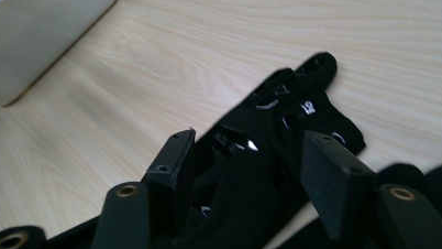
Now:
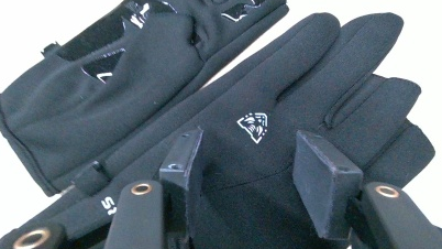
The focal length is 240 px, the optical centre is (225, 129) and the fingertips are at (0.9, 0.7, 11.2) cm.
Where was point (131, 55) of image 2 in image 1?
[224, 190]
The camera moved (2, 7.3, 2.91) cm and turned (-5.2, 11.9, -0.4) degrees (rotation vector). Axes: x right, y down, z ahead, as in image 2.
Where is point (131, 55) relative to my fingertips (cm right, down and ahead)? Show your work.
Same point in image 1: (224, 190)
Lens distortion: small
Without the rotation = (224, 190) rotated by (5.2, -11.9, 0.4) degrees = (173, 168)
Shift in y = 168 - 55 = 113 px
Pixels from centre = 168 - 129 = 39 px
Depth = (focal length * move down - pixels from centre * move ahead) / shift = (240 * 7.3 - 39 * 2.91) / 113 = (1752 - 113.49) / 113 = 1638.51 / 113 = 14.5 cm
Right of the camera = (x - centre x) * depth / focal length = (131 - 225) * 14.5 / 240 = -5.7 cm
Down from the camera = (y - centre y) * depth / focal length = (55 - 129) * 14.5 / 240 = -4.5 cm
Offset = (right, down, depth) - fingertips = (-5.7, -4.5, 14.5) - (0.9, 0.7, 11.2) = (-6.6, -5.2, 3.3) cm
Between the fingers? no
